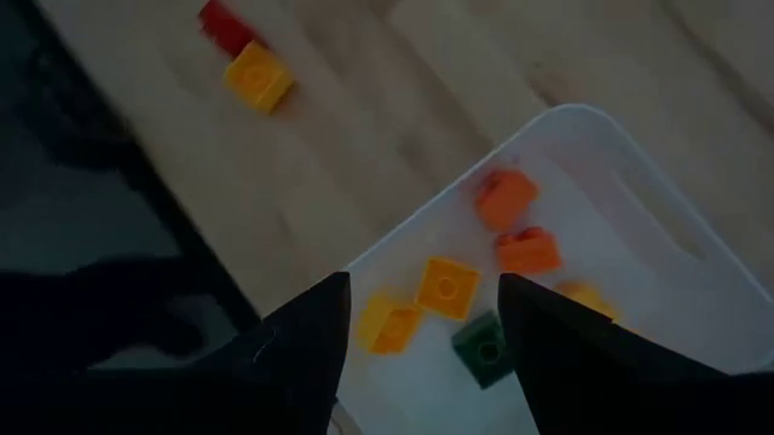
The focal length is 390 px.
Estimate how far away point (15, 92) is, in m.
0.260
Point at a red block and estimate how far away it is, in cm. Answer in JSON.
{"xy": [232, 35], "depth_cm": 25.2}
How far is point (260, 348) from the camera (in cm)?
6.4
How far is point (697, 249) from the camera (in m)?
0.234
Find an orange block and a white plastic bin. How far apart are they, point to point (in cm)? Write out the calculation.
Orange block: at (509, 191), depth ~ 22.3 cm
White plastic bin: at (686, 296), depth ~ 23.4 cm
Difference in the image plane ~ 12.7 cm
Depth difference = 23.4 - 22.3 = 1.1 cm
Distance = sqrt(difference in the image plane**2 + depth difference**2) = sqrt(12.7**2 + 1.1**2) = 12.7 cm
